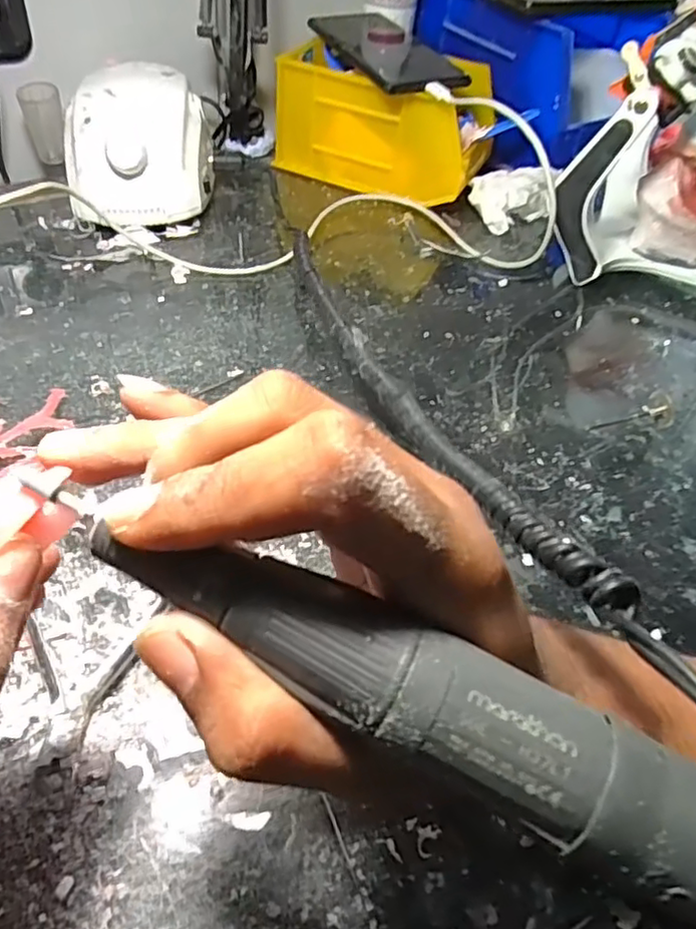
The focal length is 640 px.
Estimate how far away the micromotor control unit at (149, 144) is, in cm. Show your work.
Endpoints: (139, 61), (139, 227)
Real size ≈ 12.9 cm
Size in the image = 227 - 61 = 166 px
Depth = focal length · real size / size in the image = 640 · 12.9 / 166 = 49.7 cm
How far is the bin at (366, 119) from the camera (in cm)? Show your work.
Endpoints: (275, 112), (492, 141)
Real size ≈ 18.9 cm
Size in the image = √((492 - 275)² + (141 - 112)²) = 219 px
Depth = focal length · real size / size in the image = 640 · 18.9 / 219 = 55.2 cm
